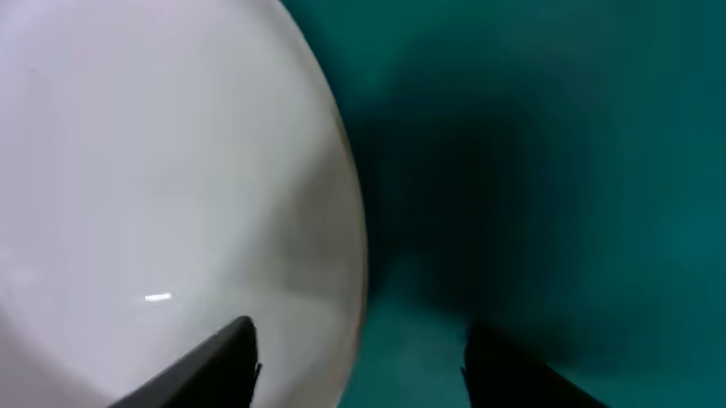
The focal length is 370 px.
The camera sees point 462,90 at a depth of 3.7 in.
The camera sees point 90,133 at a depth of 4.9 in.
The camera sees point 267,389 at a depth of 4.7 in.
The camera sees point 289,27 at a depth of 3.9 in.
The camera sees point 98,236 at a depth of 5.2 in.
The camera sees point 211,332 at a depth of 4.9 in.
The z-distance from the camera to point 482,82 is 3.6 in.
